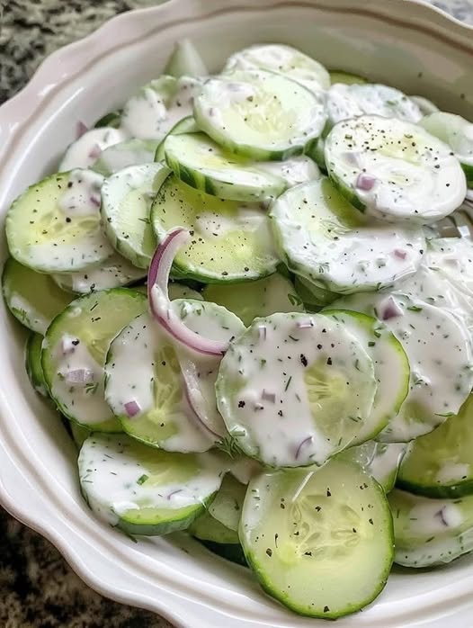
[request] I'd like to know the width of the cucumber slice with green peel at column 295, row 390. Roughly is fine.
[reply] ~44 mm
